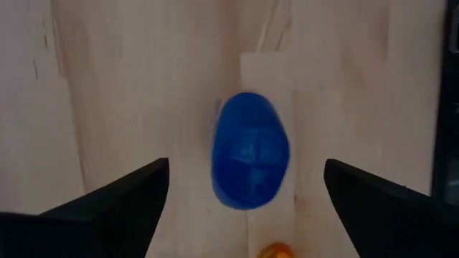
In the plane perpendicular to the gripper's axis, the tool must move to align with the blue-lidded bottle @ column 250, row 150 by 0.1 centimetres left and 0.8 centimetres up.
